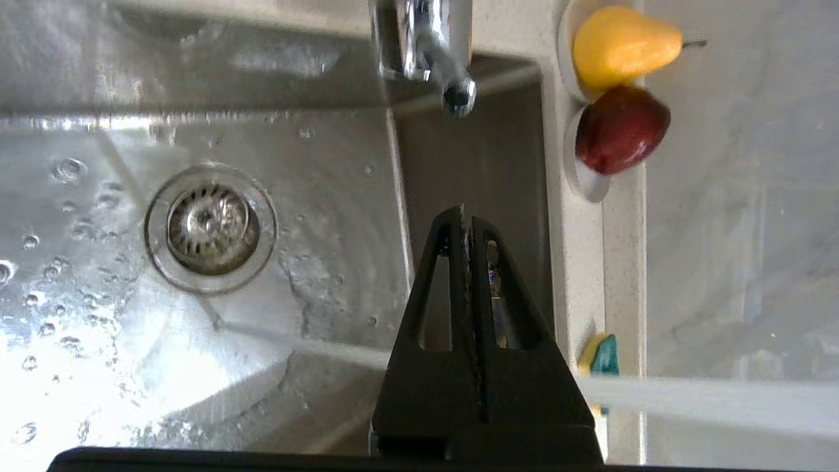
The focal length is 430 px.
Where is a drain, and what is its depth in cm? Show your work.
Position in the image: (211, 223)
Edges: (161, 273), (257, 187)
Apparent span = sqrt((257 - 161)^2 + (273 - 187)^2) = 129 px
True span ≈ 12.1 cm
Depth = focal length * true span / apparent span = 430 * 12.1 / 129 = 40.3 cm
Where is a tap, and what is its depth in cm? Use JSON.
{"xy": [432, 58], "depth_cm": 20.5}
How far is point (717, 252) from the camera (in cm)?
47.3
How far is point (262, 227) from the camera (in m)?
0.449
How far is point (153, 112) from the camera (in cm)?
35.4
